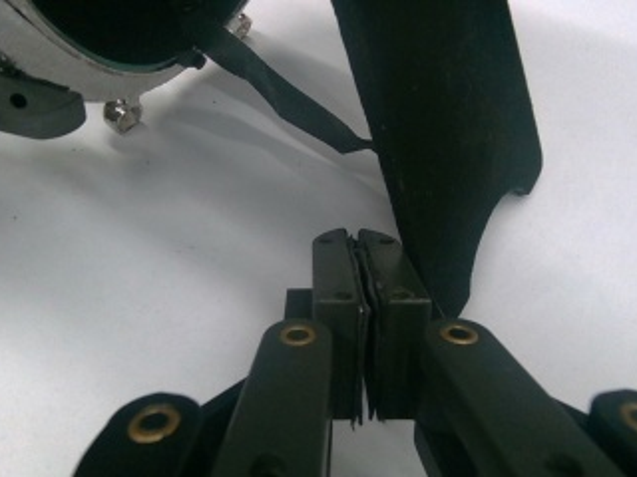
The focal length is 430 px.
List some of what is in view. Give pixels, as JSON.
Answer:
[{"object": "thin strap", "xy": [283, 94]}]

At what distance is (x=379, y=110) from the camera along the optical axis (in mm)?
91

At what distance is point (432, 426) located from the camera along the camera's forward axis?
0.067m

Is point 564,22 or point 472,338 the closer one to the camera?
point 472,338

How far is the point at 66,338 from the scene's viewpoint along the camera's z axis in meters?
0.111

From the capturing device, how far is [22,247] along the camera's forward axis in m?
0.125

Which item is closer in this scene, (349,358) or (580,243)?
(349,358)

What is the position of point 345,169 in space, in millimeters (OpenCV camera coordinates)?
(9, -22, 140)

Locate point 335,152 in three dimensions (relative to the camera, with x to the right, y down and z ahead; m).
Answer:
(0.006, -0.029, 0.144)

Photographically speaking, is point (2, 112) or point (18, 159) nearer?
point (2, 112)

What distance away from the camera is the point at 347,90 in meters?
0.160

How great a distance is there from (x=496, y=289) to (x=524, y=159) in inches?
1.55

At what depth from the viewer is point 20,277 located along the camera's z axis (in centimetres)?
12.1

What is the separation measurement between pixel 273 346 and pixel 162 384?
0.184 ft

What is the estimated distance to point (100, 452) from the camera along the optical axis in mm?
48

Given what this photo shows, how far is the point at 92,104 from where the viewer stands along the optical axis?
0.508 feet

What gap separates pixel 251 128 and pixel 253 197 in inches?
1.17

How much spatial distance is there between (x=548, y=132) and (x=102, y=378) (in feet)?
0.514
